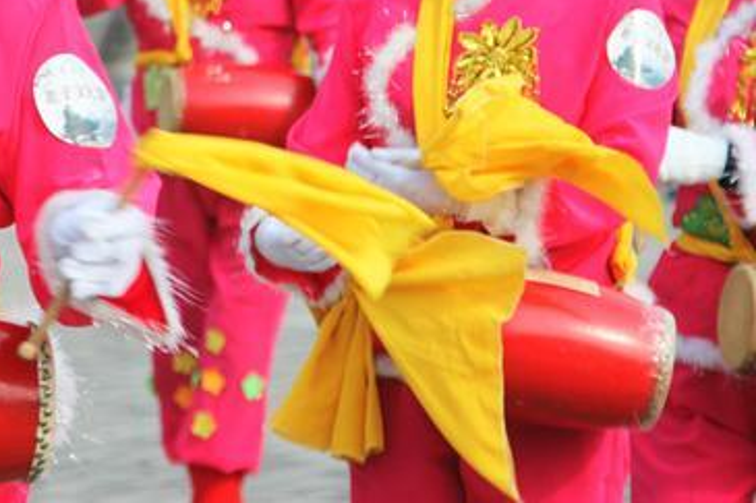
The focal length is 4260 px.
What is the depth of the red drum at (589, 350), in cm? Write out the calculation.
Edges: (503, 350), (676, 350)
True size: about 25.2 cm
Size in the image = 676 - 503 = 173 px
Depth = focal length * true size / size in the image = 4260 * 25.2 / 173 = 620.5 cm
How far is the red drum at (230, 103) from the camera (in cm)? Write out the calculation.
Edges: (146, 93), (308, 104)
True size: about 38.3 cm
Size in the image = sqrt((308 - 146)^2 + (104 - 93)^2) = 162 px
Depth = focal length * true size / size in the image = 4260 * 38.3 / 162 = 1007.1 cm
